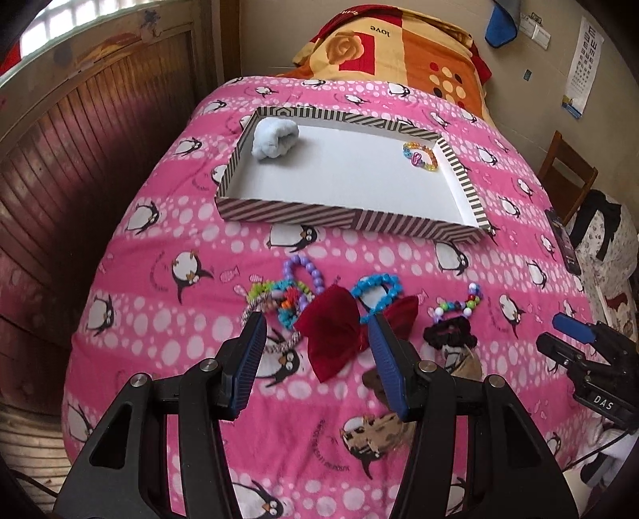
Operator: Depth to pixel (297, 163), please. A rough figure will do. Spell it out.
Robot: three hundred nineteen millimetres
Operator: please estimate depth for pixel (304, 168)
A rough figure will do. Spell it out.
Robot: three hundred fifteen millimetres
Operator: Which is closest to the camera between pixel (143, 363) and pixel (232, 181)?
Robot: pixel (143, 363)
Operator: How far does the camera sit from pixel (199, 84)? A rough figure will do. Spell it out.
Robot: five hundred ten millimetres
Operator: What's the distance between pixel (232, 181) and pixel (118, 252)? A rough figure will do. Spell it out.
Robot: one hundred sixty-seven millimetres
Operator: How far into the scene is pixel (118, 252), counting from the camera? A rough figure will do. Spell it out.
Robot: two hundred twenty-four millimetres
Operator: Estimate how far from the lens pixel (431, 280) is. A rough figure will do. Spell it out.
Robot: two hundred forty-eight millimetres
